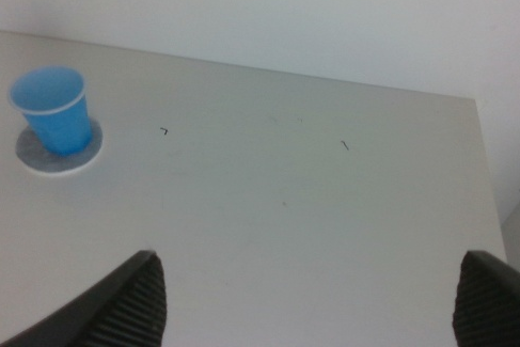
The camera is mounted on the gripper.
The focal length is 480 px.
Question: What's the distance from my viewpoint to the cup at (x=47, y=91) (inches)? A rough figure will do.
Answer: ~19 in

